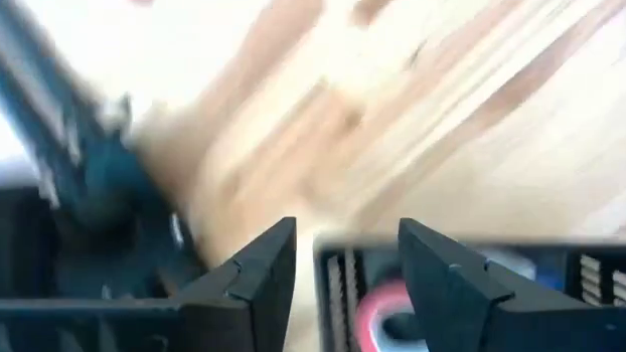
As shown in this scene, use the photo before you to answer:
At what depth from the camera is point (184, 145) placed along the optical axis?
28.6 cm

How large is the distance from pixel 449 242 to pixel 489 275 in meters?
0.018

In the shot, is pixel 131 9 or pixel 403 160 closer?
pixel 403 160

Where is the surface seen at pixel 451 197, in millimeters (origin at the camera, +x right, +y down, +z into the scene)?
(92, 14, 216)

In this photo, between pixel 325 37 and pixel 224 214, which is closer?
pixel 325 37

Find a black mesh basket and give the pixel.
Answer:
[338,295]

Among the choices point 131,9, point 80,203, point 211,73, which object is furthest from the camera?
point 131,9

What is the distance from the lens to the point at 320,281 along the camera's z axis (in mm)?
252

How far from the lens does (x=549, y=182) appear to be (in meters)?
0.196

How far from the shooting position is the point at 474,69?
20.5 cm

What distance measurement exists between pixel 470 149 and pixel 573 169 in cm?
5.8

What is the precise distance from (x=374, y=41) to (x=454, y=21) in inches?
2.02

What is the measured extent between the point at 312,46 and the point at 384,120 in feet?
0.252

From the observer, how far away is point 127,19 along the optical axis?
296 millimetres

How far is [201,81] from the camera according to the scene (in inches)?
10.82

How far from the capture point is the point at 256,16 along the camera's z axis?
25.3 cm

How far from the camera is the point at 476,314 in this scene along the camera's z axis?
0.197ft

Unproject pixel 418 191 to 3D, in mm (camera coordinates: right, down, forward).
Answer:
(72, 11, 223)
